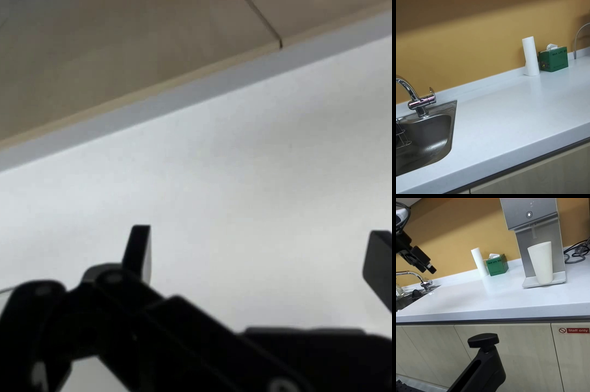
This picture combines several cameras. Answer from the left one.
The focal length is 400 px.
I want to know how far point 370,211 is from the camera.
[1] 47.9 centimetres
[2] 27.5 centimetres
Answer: 1
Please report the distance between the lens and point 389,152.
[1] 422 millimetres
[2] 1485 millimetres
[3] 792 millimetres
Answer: 1
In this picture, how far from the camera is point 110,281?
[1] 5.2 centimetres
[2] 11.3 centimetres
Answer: 2
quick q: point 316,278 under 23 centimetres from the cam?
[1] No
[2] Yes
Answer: 1
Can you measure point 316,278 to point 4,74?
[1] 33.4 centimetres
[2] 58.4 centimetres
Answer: 2
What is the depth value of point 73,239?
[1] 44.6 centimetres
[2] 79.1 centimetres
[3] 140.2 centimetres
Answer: 1
